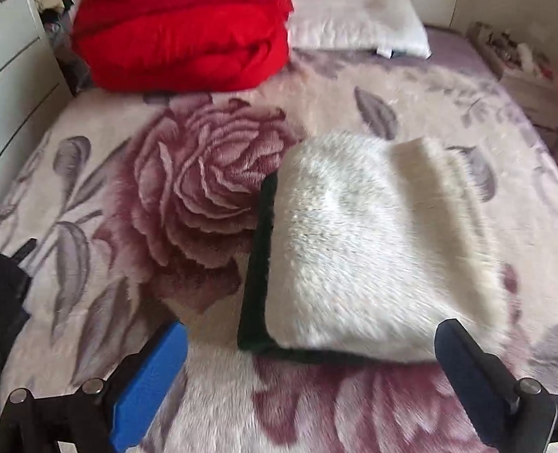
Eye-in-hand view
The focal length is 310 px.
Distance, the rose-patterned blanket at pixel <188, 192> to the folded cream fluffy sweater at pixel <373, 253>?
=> 42.1 centimeters.
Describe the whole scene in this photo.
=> A bed is covered with a pale cloth printed with large dusty-red roses and grey leaves. A fluffy cream folded item lies in the middle, with a bundled red fabric and a white pillow-like item at the far end. Two gripper fingers reach in from the bottom corners, and some furniture shows at the edges.
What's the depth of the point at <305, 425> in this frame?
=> 36.9 centimeters.
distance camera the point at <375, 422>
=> 36.5 centimeters.
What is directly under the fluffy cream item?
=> A dark green item is under it, on top of the floral bed cover.
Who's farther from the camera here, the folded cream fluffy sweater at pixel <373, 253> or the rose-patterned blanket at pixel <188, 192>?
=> The rose-patterned blanket.
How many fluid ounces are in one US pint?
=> 16 US fluid ounces
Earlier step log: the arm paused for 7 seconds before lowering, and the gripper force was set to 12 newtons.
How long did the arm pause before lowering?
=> It paused for 7 seconds.
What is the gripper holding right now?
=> The gripper isn't holding anything; its fingers are open.
